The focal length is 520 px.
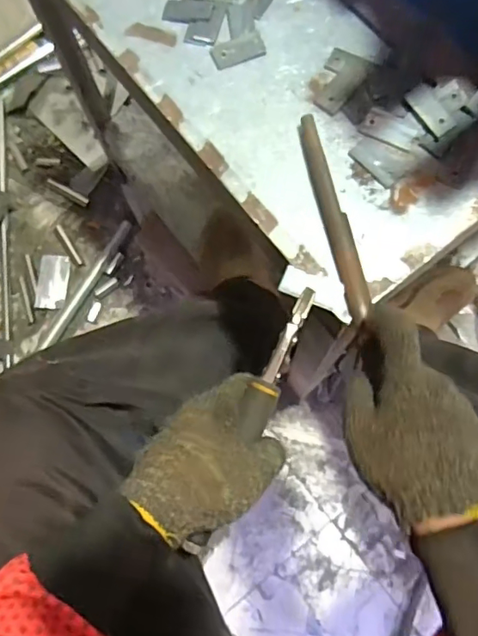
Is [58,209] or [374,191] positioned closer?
[374,191]

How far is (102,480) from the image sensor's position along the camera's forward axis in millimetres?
380

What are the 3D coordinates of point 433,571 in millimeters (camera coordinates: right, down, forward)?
(115, 150, 308)

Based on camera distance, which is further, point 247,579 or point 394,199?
point 247,579

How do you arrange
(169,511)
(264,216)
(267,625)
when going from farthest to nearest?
(267,625) → (264,216) → (169,511)

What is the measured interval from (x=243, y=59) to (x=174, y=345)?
0.287 meters

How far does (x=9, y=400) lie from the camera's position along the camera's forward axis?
361 millimetres

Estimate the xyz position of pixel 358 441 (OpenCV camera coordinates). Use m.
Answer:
(0.080, 0.082, 0.345)

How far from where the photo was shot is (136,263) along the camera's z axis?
991 millimetres

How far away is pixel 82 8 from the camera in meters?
0.501

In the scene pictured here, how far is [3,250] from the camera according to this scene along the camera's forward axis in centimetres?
99.3

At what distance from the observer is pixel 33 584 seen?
0.293 m

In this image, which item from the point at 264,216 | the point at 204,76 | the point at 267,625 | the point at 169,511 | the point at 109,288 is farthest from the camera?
the point at 109,288

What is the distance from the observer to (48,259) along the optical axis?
0.980m

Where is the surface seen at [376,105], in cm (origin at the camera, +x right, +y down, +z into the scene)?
(12.3, -19.0, 45.4)

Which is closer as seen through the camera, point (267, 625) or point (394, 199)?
point (394, 199)

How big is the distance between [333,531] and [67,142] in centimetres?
89.3

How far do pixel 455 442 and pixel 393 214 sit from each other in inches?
7.73

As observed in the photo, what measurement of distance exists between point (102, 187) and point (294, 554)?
2.470ft

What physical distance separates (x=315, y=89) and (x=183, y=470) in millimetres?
351

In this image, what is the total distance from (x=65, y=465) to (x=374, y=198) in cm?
32.2

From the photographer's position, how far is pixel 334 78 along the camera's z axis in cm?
46.8

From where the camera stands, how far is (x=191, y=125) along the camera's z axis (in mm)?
464
